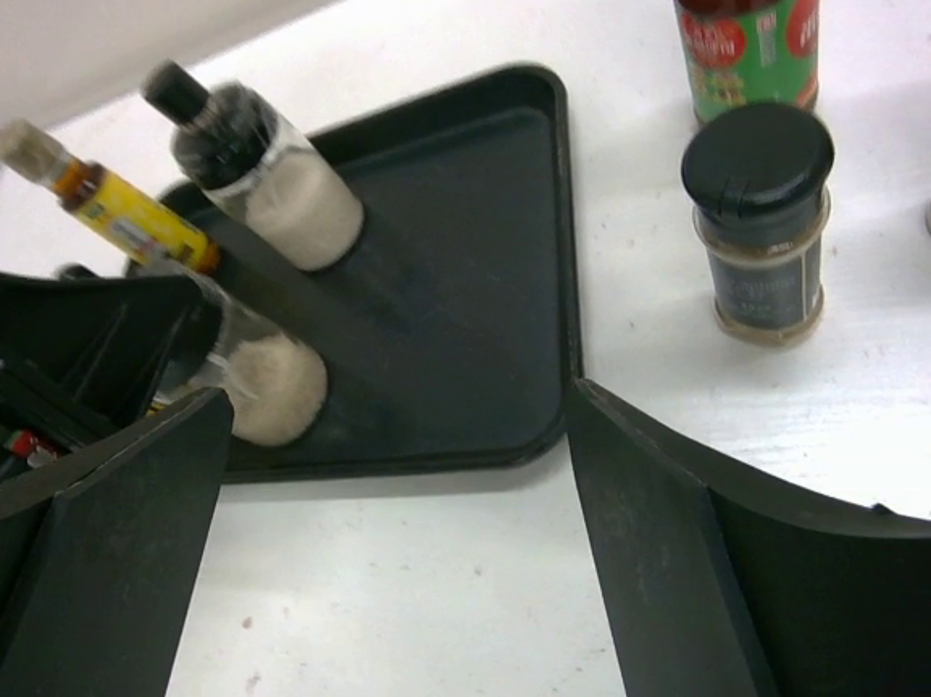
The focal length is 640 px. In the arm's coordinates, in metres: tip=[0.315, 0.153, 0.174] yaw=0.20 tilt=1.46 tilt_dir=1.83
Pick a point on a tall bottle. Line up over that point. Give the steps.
Tall bottle: at (746, 20)
Where the gripper would land: (587, 536)
Offset right in the picture ≈ 0.113 m
Offset up in the picture ≈ 0.161 m
Picture right, in the arm's axes = (cos(yaw), sin(yaw)) = (cos(0.20), sin(0.20)) = (0.980, 0.199)
Picture up, in the arm's axes = (-sin(yaw), cos(yaw)) = (-0.199, 0.980)
Move = offset right · picture right + offset up · picture up = 0.113 · (0.980, 0.199) + 0.161 · (-0.199, 0.980) = (0.079, 0.180) m
Target = tip + move = (0.315, 0.153) + (0.079, 0.180) = (0.394, 0.333) m
Distance to move = √(0.079² + 0.180²) = 0.197 m
Already lined up (within 0.02 m)? 0.197 ≥ 0.02, so no
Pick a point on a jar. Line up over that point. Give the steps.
Jar: at (759, 229)
Where the gripper would land: (587, 536)
Offset right in the picture ≈ 0.091 m
Offset up in the picture ≈ 0.059 m
Picture right, in the arm's axes = (cos(yaw), sin(yaw)) = (cos(0.20), sin(0.20)) = (0.980, 0.199)
Picture up, in the arm's axes = (-sin(yaw), cos(yaw)) = (-0.199, 0.980)
Move = offset right · picture right + offset up · picture up = 0.091 · (0.980, 0.199) + 0.059 · (-0.199, 0.980) = (0.077, 0.076) m
Target = tip + move = (0.315, 0.153) + (0.077, 0.076) = (0.392, 0.229) m
Distance to move = √(0.077² + 0.076²) = 0.108 m
Already lined up (within 0.02 m)? 0.108 ≥ 0.02, so no
